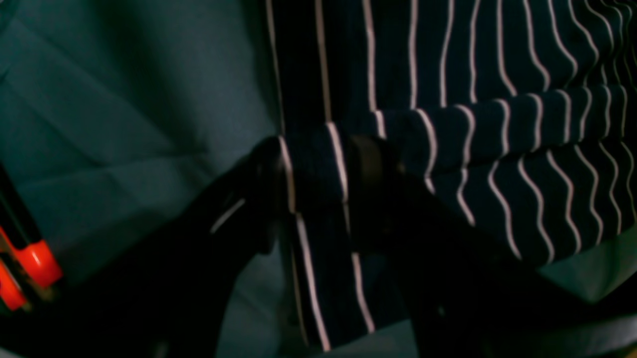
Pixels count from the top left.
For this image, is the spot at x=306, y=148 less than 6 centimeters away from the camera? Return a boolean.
false
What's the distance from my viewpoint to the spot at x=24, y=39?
12.1 centimeters
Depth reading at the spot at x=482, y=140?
16.1 centimeters
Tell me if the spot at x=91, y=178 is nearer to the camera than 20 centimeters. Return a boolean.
true
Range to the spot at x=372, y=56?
14.8 centimeters
